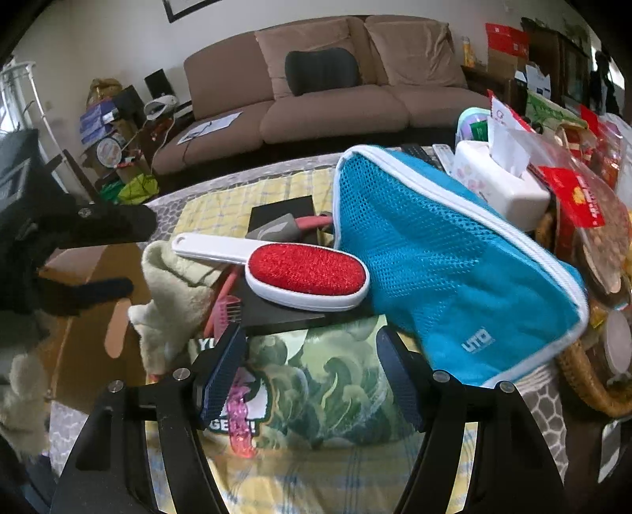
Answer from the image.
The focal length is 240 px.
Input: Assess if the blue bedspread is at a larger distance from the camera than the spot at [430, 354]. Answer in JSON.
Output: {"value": null}
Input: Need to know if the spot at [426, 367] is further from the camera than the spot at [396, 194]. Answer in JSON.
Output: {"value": false}
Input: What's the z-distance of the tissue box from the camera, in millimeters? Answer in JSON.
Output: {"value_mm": 270}
